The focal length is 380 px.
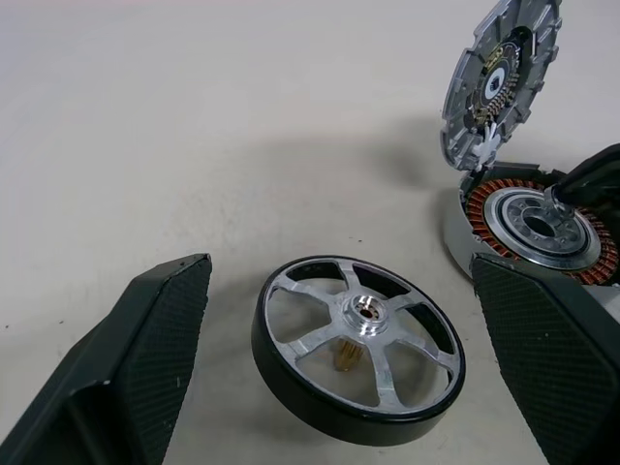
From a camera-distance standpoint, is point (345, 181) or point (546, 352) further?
point (345, 181)

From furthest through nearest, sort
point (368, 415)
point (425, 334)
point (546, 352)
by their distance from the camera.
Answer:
point (425, 334), point (368, 415), point (546, 352)

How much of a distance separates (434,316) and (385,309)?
26 millimetres

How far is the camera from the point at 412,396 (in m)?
0.152

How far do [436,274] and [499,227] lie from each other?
4.0 centimetres

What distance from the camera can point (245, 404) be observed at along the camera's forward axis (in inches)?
5.75

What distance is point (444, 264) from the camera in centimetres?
20.3

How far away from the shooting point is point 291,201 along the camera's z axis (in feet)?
0.730

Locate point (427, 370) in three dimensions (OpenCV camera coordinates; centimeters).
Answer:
(5.1, 5.7, 16.0)

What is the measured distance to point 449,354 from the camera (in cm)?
14.7

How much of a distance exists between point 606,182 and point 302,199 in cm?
15.5

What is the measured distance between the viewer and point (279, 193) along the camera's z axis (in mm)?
227

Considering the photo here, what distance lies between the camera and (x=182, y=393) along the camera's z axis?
0.081 meters

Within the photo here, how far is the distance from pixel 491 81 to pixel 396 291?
112 millimetres

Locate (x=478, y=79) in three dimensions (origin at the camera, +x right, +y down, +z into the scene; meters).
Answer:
(0.080, -0.072, 0.176)

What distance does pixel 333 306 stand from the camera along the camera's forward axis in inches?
5.87

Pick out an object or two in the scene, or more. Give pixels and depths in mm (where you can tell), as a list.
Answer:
- lid [498, 81]: 188 mm
- spoked rotor [359, 350]

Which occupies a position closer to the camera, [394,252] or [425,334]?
[425,334]
